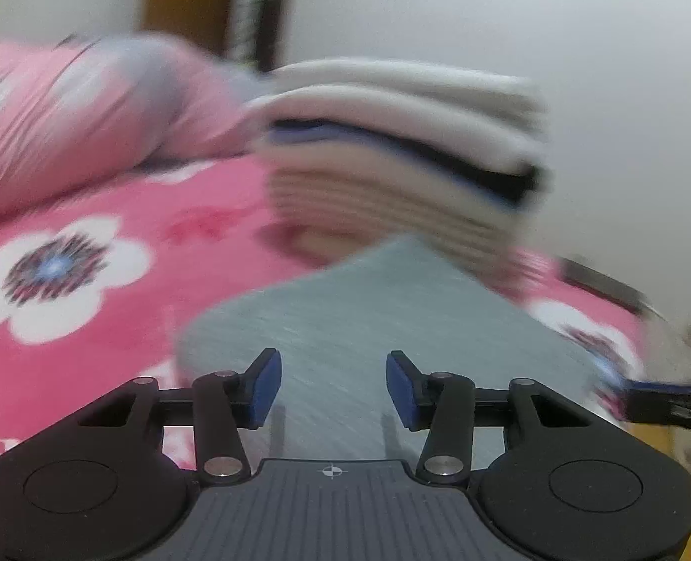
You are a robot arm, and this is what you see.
- What's the depth to the spot at <43, 187>? Reply in plain English.
- 41 centimeters, roughly.
- Quick one: depth of the grey garment at <362, 322>? Reply in plain English.
- The camera is 24 centimeters from the grey garment at <362, 322>.
- What depth would a depth sensor at the camera report for the pink bedspread at <58, 342>? Reply in plain English.
- Around 24 centimeters.
- camera to the spot at <158, 139> longer than camera to the spot at <546, 289>?
- yes
- does the spot at <93, 220> exceed 70 centimeters in distance from the camera
- no
- Compute the depth of the spot at <230, 143> in camera coordinates. Reply in plain English.
- I'd say 78 centimeters.
